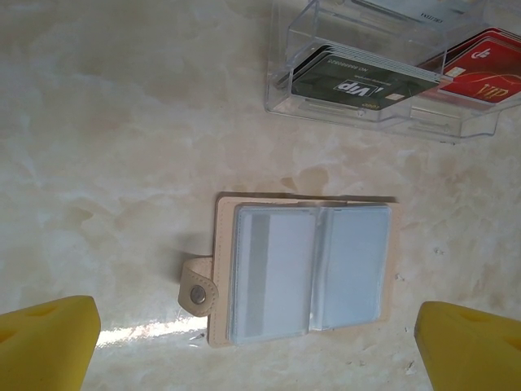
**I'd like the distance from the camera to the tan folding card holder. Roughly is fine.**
230 millimetres

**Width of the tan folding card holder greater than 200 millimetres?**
No

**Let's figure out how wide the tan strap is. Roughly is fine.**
21 millimetres

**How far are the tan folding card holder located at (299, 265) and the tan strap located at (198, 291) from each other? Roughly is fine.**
81 millimetres

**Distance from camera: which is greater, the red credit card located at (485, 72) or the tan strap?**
The red credit card

